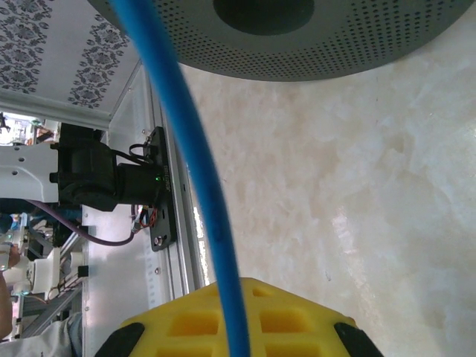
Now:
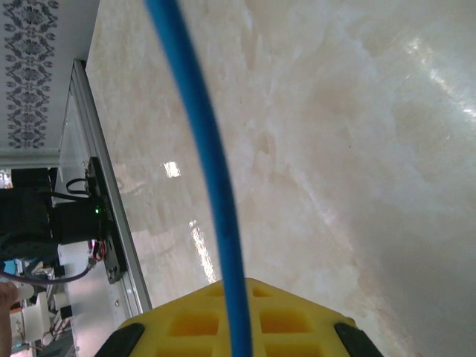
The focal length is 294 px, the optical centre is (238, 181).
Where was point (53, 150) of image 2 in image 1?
[105, 114]
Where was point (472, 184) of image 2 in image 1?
out of view
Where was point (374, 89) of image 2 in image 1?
out of view
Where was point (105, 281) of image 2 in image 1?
[145, 248]
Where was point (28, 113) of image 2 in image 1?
[96, 73]
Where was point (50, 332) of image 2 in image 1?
[58, 288]
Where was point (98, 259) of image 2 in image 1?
[144, 225]
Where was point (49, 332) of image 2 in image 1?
[56, 287]
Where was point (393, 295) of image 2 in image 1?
out of view
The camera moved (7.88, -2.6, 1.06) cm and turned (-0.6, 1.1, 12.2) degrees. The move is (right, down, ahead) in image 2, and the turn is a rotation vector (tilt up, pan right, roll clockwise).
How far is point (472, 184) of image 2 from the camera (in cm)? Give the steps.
Match in image 1: out of view, so can't triangulate
Depth ≈ 10.5 cm
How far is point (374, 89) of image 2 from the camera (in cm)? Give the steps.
Match in image 1: out of view, so can't triangulate
Depth ≈ 13.0 cm
